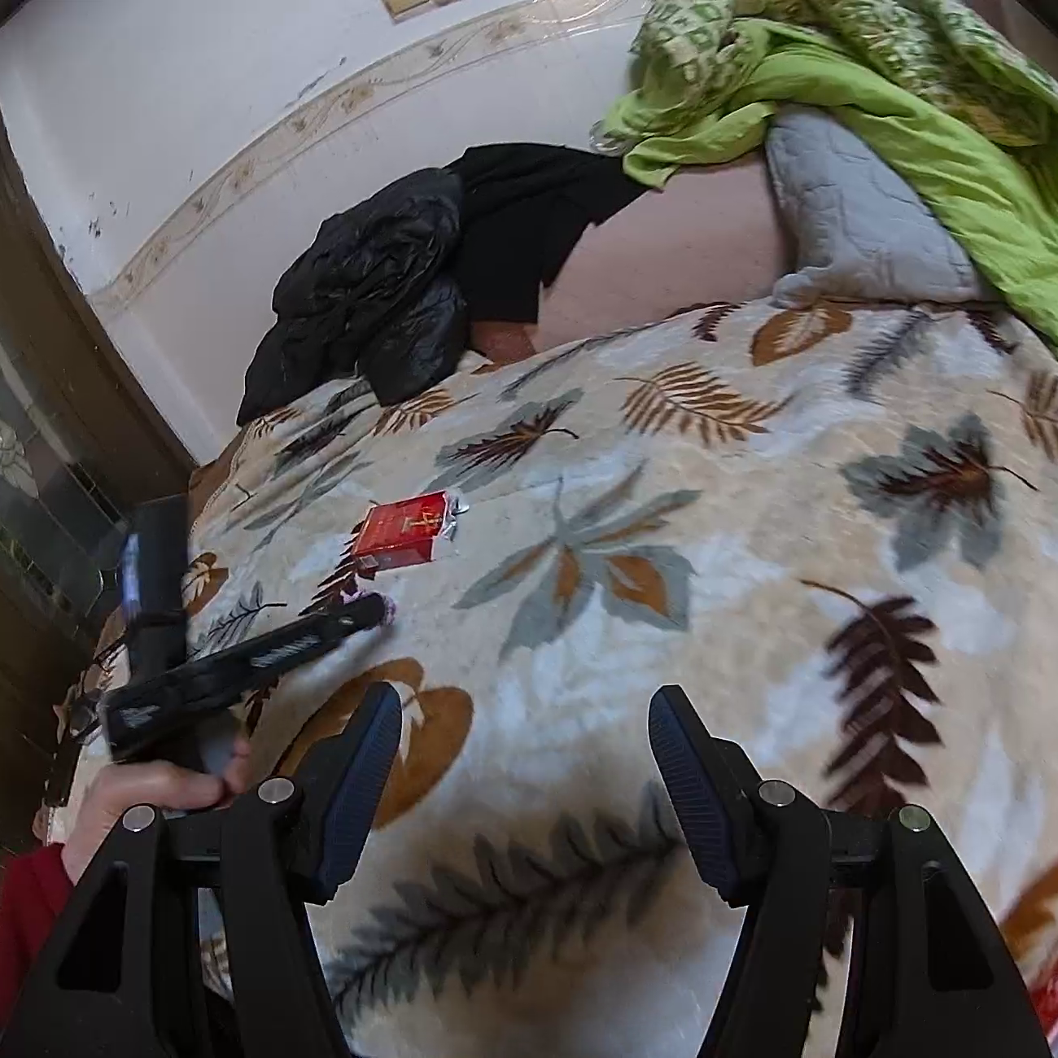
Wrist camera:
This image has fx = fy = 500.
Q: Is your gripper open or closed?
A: Your gripper is open.
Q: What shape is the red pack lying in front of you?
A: A rectangular box
Q: Camera distance of the red pack at column 403, row 531 in cm? No need to be exact.
A: 38 centimetres
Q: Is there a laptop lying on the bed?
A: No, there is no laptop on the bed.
Q: Is the red pack at column 403, row 531 small enough across to fit a 5 centimetres opening? (yes/no)
A: No
